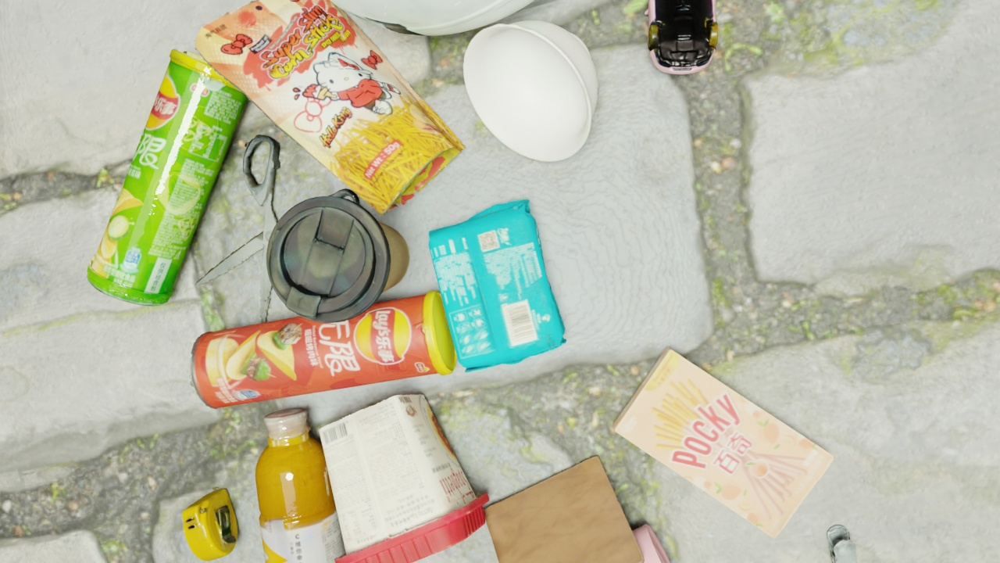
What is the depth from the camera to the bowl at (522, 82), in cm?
57.4
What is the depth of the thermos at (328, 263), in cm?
57.0
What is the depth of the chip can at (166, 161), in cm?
62.6
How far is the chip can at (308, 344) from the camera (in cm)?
61.5
